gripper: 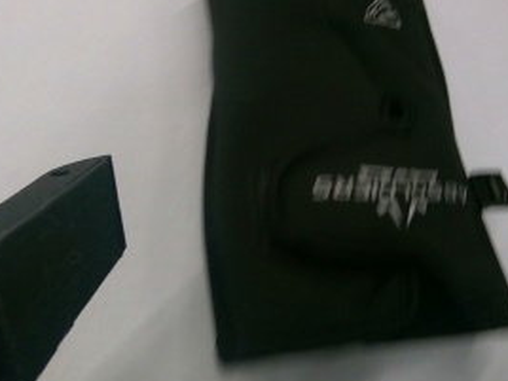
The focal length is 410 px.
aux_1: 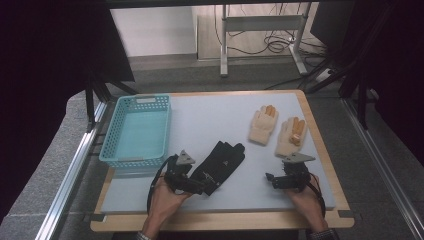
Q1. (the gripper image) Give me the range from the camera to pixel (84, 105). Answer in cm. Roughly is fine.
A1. Pixel (84, 105) sits about 17cm away.

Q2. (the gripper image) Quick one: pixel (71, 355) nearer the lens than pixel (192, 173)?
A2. Yes

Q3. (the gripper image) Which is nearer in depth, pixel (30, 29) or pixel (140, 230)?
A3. Pixel (140, 230) is nearer the lens.

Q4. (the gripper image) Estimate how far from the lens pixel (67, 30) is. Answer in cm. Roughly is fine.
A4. Maybe 19cm.

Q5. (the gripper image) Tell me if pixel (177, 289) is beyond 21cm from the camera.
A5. No

